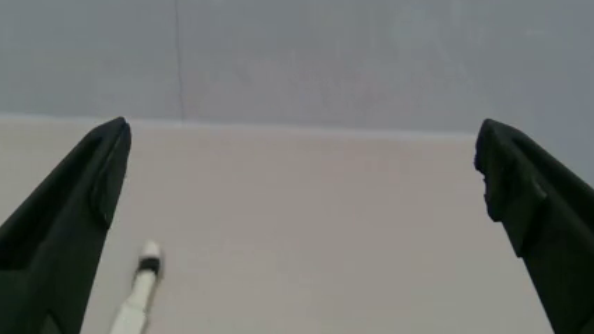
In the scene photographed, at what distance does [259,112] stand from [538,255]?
2.477ft

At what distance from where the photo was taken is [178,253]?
477 mm

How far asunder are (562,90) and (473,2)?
0.241m

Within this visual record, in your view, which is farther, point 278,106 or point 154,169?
point 278,106

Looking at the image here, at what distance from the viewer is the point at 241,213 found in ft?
1.772

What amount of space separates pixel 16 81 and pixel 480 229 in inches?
31.61

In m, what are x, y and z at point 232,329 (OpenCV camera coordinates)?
(-0.057, 0.142, 0.405)

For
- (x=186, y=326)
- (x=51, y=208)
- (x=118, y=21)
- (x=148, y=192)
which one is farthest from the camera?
(x=118, y=21)

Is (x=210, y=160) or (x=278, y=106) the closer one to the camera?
(x=210, y=160)

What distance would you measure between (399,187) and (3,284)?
1.862 ft

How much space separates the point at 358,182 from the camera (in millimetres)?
613

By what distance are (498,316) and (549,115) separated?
1.796 ft

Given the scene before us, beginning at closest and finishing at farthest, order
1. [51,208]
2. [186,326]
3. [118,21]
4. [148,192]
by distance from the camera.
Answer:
[51,208] → [186,326] → [148,192] → [118,21]

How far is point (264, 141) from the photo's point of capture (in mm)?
689

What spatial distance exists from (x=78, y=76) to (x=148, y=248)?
0.471m

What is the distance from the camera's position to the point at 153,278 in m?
0.440

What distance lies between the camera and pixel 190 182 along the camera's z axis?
0.585 meters

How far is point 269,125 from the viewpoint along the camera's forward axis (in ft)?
2.747

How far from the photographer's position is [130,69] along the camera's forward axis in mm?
793

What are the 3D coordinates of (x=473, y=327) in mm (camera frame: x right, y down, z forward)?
(158, 145, 429)

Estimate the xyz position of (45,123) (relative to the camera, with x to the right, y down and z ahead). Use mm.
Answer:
(-405, -69, 710)

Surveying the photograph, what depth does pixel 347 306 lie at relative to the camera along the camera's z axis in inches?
17.12

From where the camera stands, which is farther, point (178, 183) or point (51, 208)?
point (178, 183)
